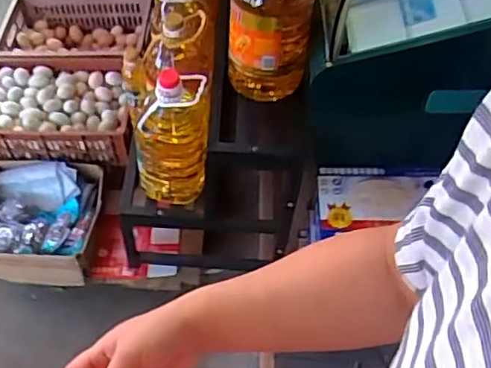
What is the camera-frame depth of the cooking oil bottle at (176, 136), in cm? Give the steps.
Edge pixels: (173, 67), (165, 205)
Physical span across the line of sight ≈ 29.9 cm
Span in pixels = √((173 - 165)² + (205 - 67)²) = 138 px
Focal length ≈ 590 px
Depth = focal length · physical span / span in pixels = 590 · 29.9 / 138 = 127.8 cm
